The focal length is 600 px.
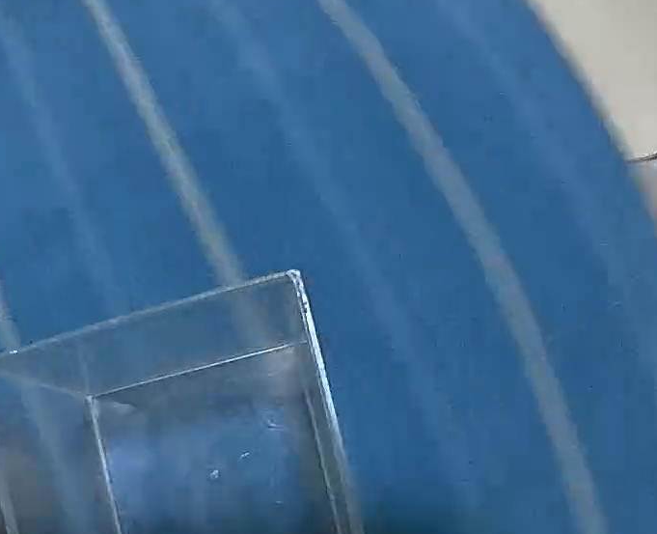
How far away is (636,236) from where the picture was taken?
0.162 meters

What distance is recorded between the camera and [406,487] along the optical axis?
14.3 cm

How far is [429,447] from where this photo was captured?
0.146m

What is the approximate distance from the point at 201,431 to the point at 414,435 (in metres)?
0.055

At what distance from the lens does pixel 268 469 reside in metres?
0.144

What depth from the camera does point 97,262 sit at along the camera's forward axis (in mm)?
159

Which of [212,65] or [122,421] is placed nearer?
[122,421]

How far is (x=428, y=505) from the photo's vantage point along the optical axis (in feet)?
0.465

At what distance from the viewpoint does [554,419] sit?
14.8 cm

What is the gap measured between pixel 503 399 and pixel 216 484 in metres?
0.079

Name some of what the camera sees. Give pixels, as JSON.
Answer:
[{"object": "clear plastic box", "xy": [198, 475]}]

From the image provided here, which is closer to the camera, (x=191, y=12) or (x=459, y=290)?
(x=459, y=290)

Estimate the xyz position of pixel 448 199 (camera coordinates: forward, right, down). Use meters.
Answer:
(0.163, 0.033, -0.020)

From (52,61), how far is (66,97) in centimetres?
1.8

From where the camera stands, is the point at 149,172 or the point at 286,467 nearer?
the point at 286,467

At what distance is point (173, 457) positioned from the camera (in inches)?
5.68

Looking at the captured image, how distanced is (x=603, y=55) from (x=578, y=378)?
49.2 centimetres

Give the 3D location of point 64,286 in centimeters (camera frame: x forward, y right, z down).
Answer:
(15.7, -7.4, 0.3)
